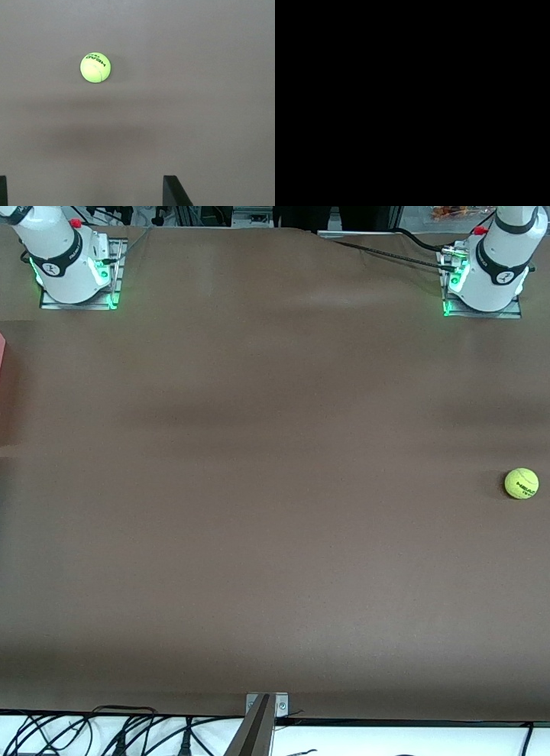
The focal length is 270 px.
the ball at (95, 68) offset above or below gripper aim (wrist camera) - 2.1 inches up
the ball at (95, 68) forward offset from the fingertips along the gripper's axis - 15.8 inches
